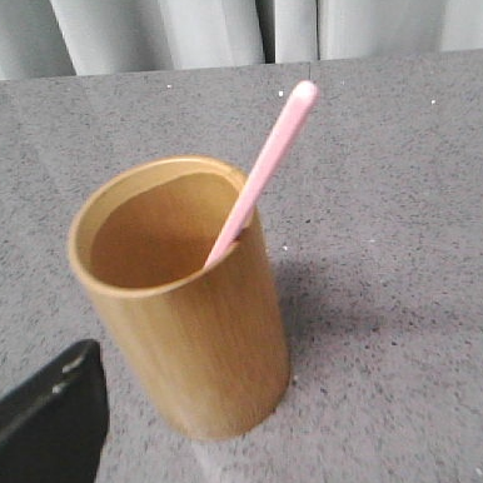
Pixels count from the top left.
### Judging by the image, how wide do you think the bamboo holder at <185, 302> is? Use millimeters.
74

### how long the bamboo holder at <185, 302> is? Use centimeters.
14.6

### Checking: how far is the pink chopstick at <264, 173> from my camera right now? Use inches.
8.2

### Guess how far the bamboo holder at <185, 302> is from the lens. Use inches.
9.5

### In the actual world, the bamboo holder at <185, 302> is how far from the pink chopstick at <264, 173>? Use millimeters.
66

